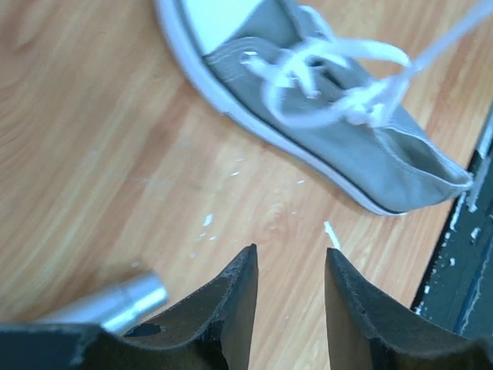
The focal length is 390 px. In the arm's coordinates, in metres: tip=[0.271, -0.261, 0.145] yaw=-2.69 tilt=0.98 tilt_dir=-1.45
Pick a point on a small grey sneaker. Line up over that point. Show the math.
Small grey sneaker: pixel (281, 78)
Spot straight below the gripper: (205, 235)
Gap right in the picture ≈ 0.035 m
Gap up in the picture ≈ 0.102 m
Picture right, in the arm's axes = (cos(yaw), sin(yaw)) = (cos(-2.69), sin(-2.69)) = (-0.900, -0.436)
Picture up, in the arm's axes = (-sin(yaw), cos(yaw)) = (0.436, -0.900)
Move = gap right × picture right + gap up × picture up = 0.035 × (-0.900, -0.436) + 0.102 × (0.436, -0.900) = (0.013, -0.107) m
Target = tip + move = (0.271, -0.261) + (0.013, -0.107) = (0.284, -0.368) m
Distance to move = √(0.013² + (-0.107)²) = 0.108 m
Already lined up (within 0.02 m)? 0.108 ≥ 0.02, so no
